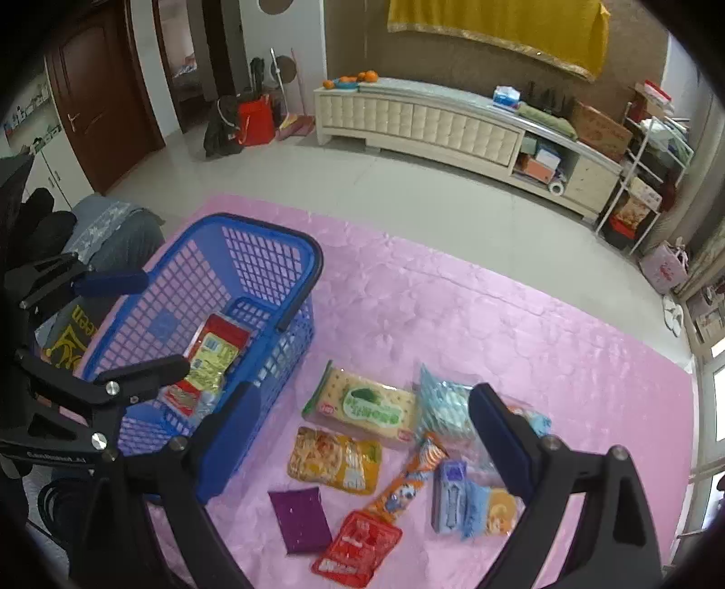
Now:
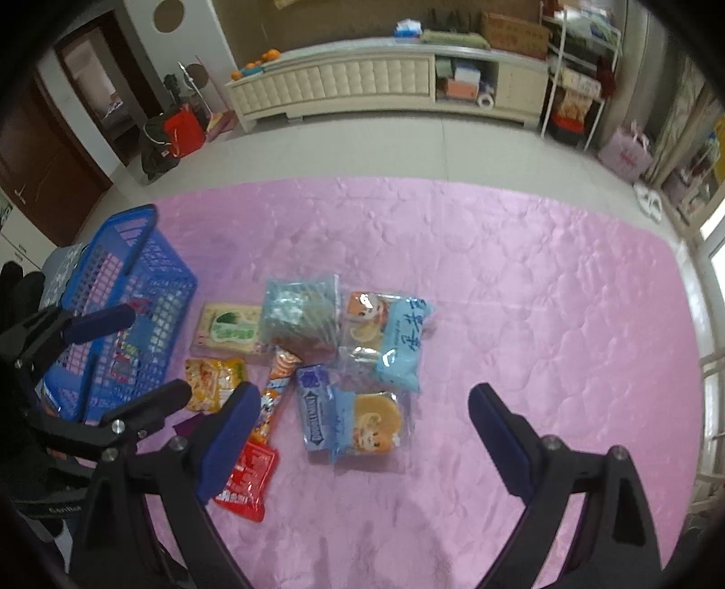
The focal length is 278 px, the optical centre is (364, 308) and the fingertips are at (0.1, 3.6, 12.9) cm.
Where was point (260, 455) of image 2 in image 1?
[386, 534]
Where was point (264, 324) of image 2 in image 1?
[427, 420]
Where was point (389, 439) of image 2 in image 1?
[509, 525]
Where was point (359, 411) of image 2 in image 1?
[492, 503]
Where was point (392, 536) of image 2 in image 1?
out of view
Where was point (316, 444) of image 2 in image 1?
[450, 528]
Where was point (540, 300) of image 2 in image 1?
[574, 413]
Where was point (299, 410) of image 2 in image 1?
[434, 497]
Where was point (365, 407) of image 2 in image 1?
[496, 500]
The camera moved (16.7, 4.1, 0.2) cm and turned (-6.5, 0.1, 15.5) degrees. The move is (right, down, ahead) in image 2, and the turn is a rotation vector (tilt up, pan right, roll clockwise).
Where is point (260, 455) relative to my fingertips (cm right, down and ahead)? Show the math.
In image 1: (386, 534)
Lens distortion: too large to triangulate
Depth ≈ 21.5 cm
Right of the camera ≈ -9.5 cm
Down from the camera ≈ 13.3 cm
From the fingertips = (right, down, depth) − fingertips = (-9.5, 13.3, 21.5) − (0.1, 3.6, 12.9) = (-9.6, 9.7, 8.6) cm
Would closing now pinch that exact spot? no
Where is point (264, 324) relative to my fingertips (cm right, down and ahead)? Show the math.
In image 1: (427, 420)
Lens distortion: small
With the camera's turn undone = (427, 420) rotated by (6.5, -0.1, -15.5) degrees = (447, 365)
Shift in x = 447 − 264 = 183 px
Pixels from centre = 447 − 364 = 83 px
Depth = (focal length × move right − pixels from centre × move ahead) ÷ shift = (278 × 16.7 − 83 × 0.2) ÷ 183 = (4642.6 − 16.6) ÷ 183 = 4626 ÷ 183 = 25.3 cm
Right of the camera ≈ -9.5 cm
Down from the camera ≈ 1.5 cm
From the fingertips = (right, down, depth) − fingertips = (-9.5, 1.5, 25.3) − (0.1, 3.6, 12.9) = (-9.6, -2.1, 12.4) cm
Would closing now pinch that exact spot? no
